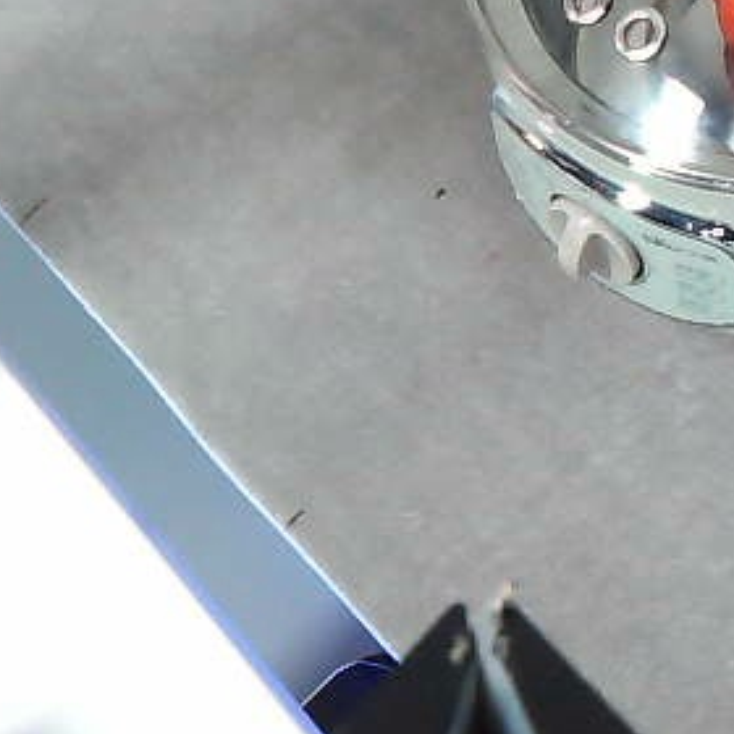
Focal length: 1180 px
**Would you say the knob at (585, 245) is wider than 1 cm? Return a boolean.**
true

